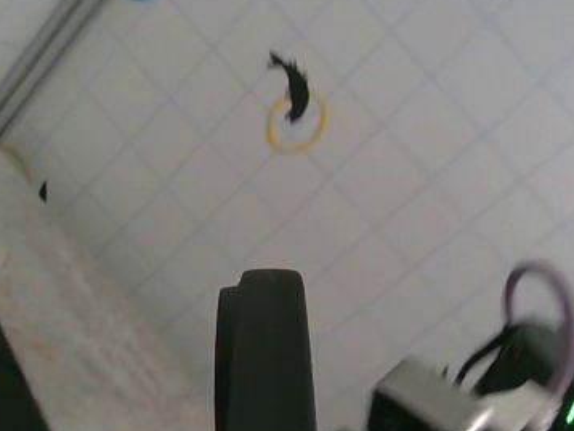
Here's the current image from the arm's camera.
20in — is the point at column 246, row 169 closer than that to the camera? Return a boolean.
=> False
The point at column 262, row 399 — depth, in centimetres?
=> 8.2cm.
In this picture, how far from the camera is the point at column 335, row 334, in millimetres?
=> 784mm.
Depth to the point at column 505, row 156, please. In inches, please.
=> 27.9in.
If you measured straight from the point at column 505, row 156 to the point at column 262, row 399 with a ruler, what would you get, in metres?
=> 0.678m.
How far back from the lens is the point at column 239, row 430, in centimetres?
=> 7.7cm.
